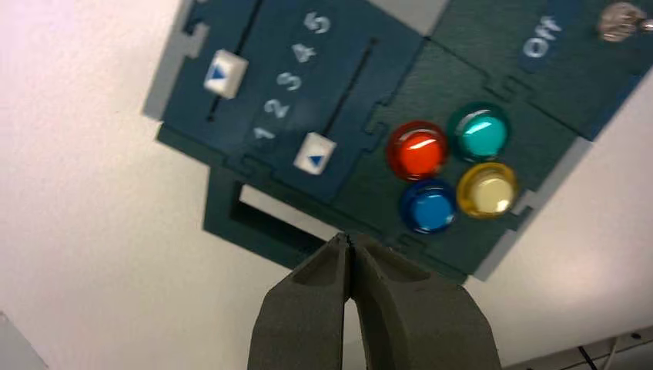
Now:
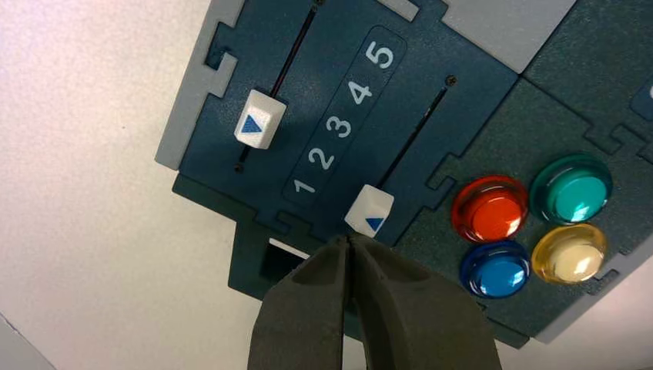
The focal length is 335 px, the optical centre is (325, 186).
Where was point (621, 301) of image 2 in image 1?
[569, 268]
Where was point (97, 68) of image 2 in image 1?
[96, 58]
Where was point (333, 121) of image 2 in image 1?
[284, 76]
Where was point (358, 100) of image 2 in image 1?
[304, 59]
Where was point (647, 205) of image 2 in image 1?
[544, 146]
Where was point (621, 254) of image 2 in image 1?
[531, 191]
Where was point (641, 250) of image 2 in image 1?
[546, 187]
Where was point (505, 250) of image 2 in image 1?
[434, 188]
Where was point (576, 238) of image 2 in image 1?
[490, 176]
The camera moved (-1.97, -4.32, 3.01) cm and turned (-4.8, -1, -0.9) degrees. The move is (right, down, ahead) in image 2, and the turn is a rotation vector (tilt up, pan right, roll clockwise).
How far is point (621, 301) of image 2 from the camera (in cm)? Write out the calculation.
In image 1: (569, 268)
Lens distortion: small
Without the rotation = (569, 268) rotated by (4.8, 1, 0.9) degrees = (573, 243)
Parallax in y = 243 − 301 = -58 px
Pixels from centre = 243 − 186 = 57 px
Depth = (focal length × move down − pixels from centre × move ahead) ÷ parallax = (335 × (-4.32) − 57 × 3.01) ÷ (-58) = (-1447.2 − 171.57) ÷ (-58) = -1618.77 ÷ (-58) = 27.9 cm
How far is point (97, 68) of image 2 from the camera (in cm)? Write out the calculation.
In image 1: (96, 58)
Lens distortion: small
Without the rotation = (96, 58) rotated by (4.8, 1, 0.9) degrees = (99, 23)
Parallax in y = 23 − 68 = -45 px
Pixels from centre = 23 − 186 = -163 px
Depth = (focal length × move down − pixels from centre × move ahead) ÷ parallax = (335 × (-4.32) − (-163) × 3.01) ÷ (-45) = (-1447.2 − (-490.63)) ÷ (-45) = -956.57 ÷ (-45) = 21.3 cm
